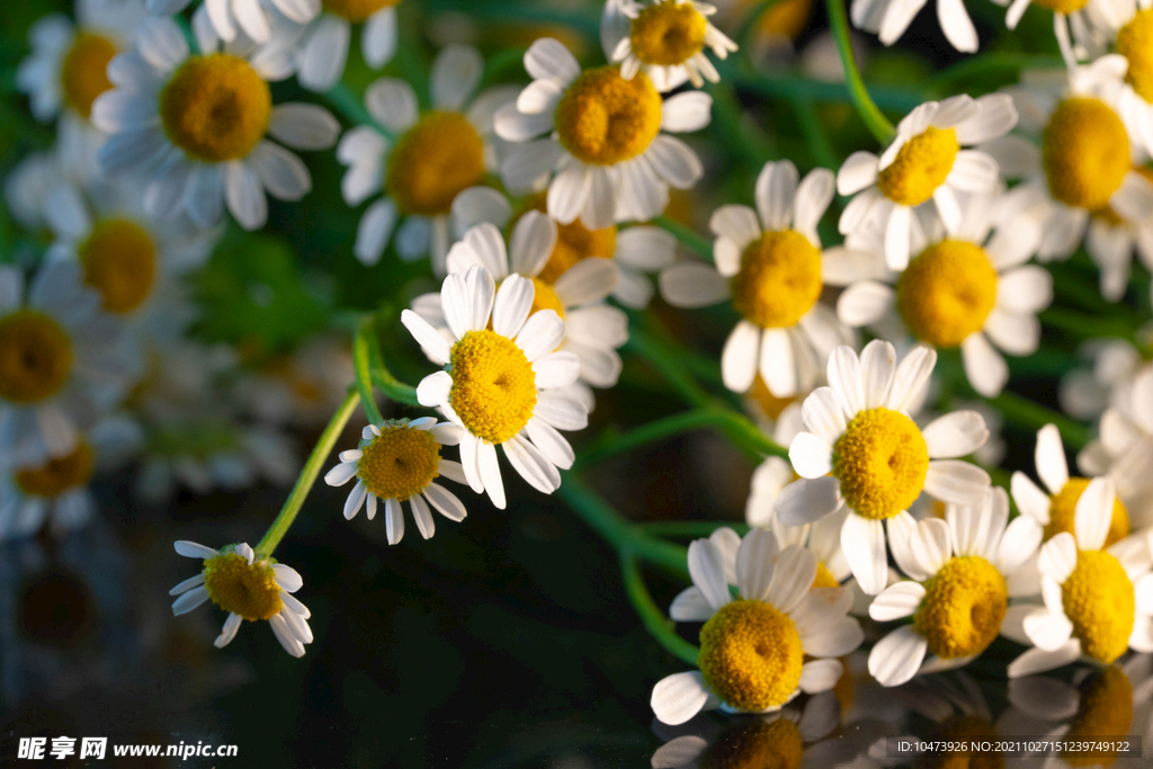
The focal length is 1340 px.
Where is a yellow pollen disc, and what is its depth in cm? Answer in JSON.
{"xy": [491, 385], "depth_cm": 10.5}
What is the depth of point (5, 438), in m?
0.139
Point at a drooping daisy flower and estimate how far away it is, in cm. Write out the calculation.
Pixel: (876, 453)
Edges: (854, 575), (915, 347)
Span in the image = √((915 − 854)² + (575 − 347)²) = 236 px
Physical span ≈ 2.0 cm
Distance = focal length × physical span / span in the image = 1340 × 2.0 / 236 = 11.4 cm
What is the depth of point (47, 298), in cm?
13.8
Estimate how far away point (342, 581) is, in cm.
14.6
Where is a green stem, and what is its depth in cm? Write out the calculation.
Pixel: (307, 476)
Edges: (261, 556), (355, 392)
Span in the image = √((355 − 261)² + (556 − 392)²) = 189 px
Physical span ≈ 1.5 cm
Distance = focal length × physical span / span in the image = 1340 × 1.5 / 189 = 10.6 cm
